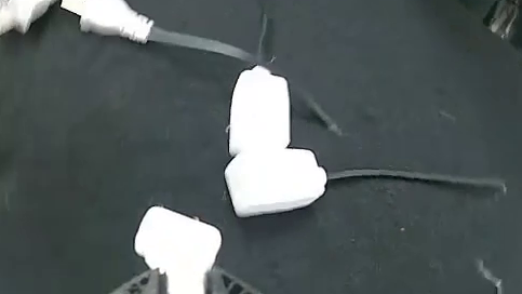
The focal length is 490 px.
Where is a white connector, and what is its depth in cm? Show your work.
Pixel: (102, 9)
Edges: (61, 0), (148, 18)
Span in the image = sqrt((148 - 61)^2 + (18 - 0)^2) = 89 px
Actual span ≈ 5.1 cm
Depth = focal length * actual span / span in the image = 490 * 5.1 / 89 = 28.1 cm
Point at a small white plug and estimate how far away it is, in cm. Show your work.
Pixel: (261, 105)
Edges: (230, 110), (289, 110)
Span in the image = 289 - 230 = 59 px
Actual span ≈ 3.3 cm
Depth = focal length * actual span / span in the image = 490 * 3.3 / 59 = 27.4 cm
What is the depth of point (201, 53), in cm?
29.9
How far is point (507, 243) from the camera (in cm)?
30.1
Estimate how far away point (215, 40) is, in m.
0.30
